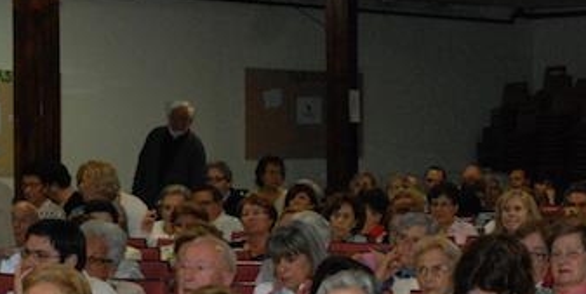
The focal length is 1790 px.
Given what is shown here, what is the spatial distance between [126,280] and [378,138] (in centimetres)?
1436

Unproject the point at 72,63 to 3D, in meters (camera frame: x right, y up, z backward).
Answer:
(-2.14, 0.81, -17.26)

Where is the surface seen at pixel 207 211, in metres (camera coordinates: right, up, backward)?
(-0.55, -0.42, -11.58)

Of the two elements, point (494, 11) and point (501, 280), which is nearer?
point (501, 280)

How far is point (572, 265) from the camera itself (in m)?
6.65

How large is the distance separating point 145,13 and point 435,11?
5748 millimetres

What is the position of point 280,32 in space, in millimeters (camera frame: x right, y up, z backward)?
(-138, 1291, -20126)

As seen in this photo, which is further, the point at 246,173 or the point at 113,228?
the point at 246,173

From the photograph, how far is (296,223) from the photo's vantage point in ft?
24.8

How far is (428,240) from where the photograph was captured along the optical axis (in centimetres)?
675

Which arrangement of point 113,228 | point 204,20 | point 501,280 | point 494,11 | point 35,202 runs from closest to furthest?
point 501,280 → point 113,228 → point 35,202 → point 204,20 → point 494,11

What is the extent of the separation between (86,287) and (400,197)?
5844 mm

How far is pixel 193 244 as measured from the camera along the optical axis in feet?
22.6

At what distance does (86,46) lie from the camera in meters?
17.4

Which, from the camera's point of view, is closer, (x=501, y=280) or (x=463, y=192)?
(x=501, y=280)

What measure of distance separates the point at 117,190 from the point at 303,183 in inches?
51.6

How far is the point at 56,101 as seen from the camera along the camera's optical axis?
1139 centimetres

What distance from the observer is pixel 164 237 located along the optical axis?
1148 centimetres

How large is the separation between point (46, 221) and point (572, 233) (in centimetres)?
201

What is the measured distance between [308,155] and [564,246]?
14186 mm

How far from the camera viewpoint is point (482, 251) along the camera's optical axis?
5.57 metres

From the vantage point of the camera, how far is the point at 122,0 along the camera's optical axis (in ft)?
58.4

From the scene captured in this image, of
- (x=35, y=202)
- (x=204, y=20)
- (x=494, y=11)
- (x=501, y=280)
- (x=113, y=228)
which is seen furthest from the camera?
(x=494, y=11)
